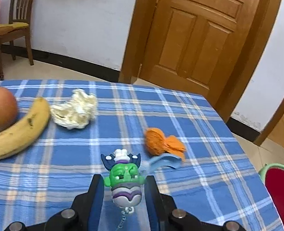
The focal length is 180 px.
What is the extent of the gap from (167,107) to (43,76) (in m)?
1.436

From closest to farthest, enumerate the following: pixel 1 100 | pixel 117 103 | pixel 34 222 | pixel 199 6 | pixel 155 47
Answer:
pixel 34 222 → pixel 1 100 → pixel 117 103 → pixel 199 6 → pixel 155 47

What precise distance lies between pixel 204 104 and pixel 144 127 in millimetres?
210

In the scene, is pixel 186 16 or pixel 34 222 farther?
pixel 186 16

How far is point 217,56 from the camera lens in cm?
135.2

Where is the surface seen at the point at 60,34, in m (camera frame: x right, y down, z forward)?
(-0.728, -0.770, 1.406)

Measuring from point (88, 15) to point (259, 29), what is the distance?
1303 mm

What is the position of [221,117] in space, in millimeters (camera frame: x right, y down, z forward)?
(666, 5, 1381)

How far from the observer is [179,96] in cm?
42.5

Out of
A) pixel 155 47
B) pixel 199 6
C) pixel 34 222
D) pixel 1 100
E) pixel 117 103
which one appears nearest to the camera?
pixel 34 222

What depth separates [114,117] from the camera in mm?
299

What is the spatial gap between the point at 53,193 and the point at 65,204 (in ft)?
0.067

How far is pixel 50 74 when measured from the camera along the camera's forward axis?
1451mm

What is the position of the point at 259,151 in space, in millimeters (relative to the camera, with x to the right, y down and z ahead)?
(1061, 287, 1319)

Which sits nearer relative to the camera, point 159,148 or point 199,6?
point 159,148

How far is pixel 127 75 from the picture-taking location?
146.3 centimetres

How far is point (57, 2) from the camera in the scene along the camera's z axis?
48.16 inches

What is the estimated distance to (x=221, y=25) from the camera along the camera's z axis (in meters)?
1.205

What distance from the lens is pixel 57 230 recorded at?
2.23 inches

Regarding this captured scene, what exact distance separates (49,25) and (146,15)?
35.78 inches

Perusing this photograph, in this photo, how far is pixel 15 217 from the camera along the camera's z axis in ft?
0.416

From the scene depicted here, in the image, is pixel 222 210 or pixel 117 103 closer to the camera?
pixel 222 210

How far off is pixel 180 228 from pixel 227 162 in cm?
25.7
